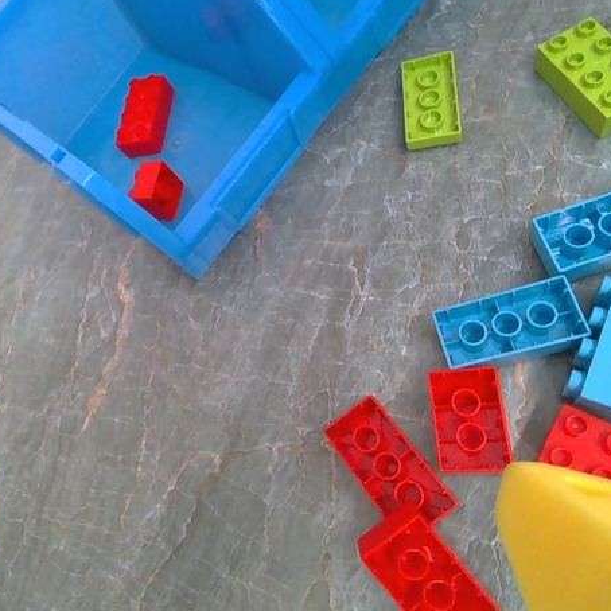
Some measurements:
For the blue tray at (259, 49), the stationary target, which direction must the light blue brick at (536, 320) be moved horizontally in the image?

left

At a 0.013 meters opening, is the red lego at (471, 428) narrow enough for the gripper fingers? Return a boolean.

false

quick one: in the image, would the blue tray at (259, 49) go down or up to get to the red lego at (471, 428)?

down

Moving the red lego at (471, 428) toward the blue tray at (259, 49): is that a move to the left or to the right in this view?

left

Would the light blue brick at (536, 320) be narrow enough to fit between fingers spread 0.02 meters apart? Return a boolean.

false

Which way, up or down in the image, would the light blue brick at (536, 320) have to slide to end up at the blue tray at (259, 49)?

up

